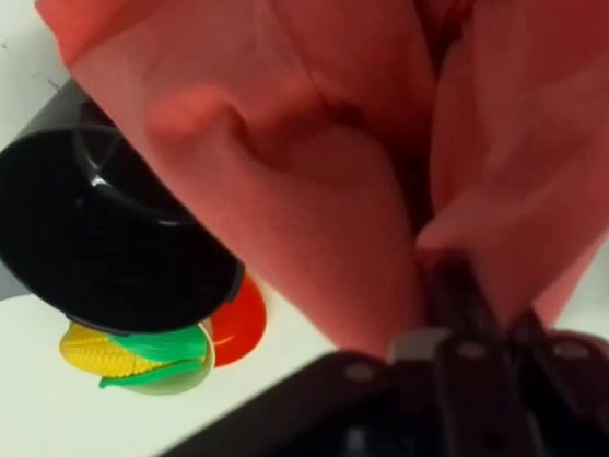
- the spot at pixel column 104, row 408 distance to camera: 21.5 inches
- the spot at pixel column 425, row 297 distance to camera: 6.5 inches
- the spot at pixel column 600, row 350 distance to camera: 5.0 inches
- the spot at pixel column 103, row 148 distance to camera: 15.7 inches
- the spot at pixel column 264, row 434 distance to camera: 4.2 inches
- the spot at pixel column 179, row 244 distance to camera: 15.6 inches
